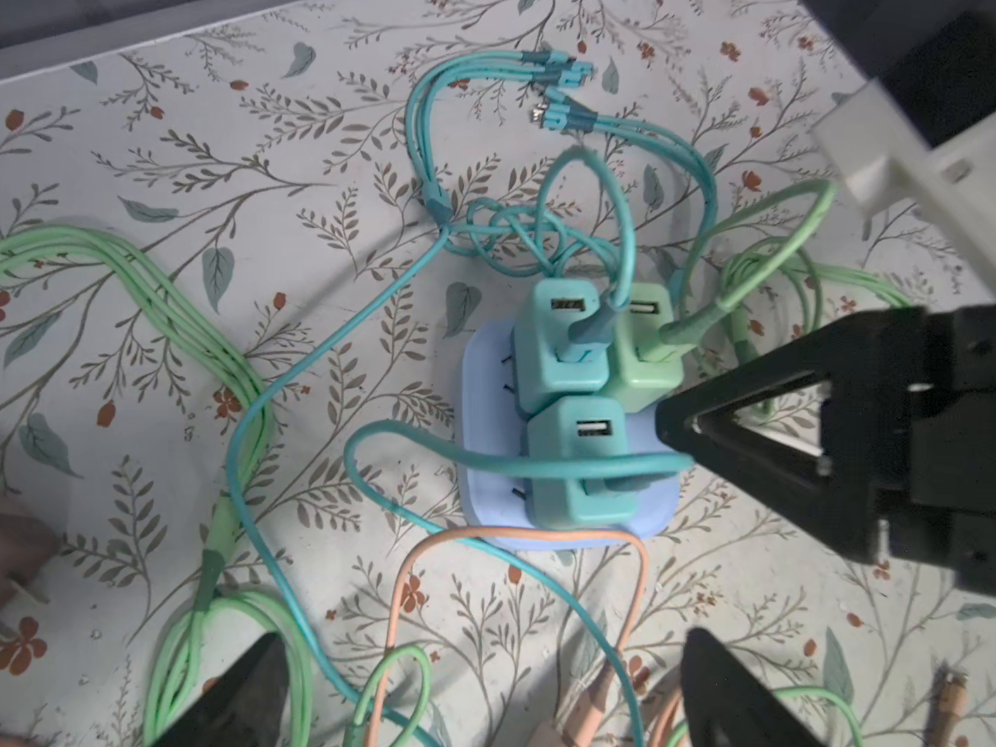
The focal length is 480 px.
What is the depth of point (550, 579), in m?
0.216
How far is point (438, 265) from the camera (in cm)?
25.4
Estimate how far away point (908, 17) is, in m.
0.399
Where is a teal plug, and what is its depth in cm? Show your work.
Location: (560, 367)
Edges: (556, 278), (563, 395)
Apparent size = sqrt((563 - 556)**2 + (395 - 278)**2) = 117 px
Actual size ~ 4.1 cm
Distance from the camera = focal length * actual size / apparent size = 480 * 4.1 / 117 = 16.8 cm
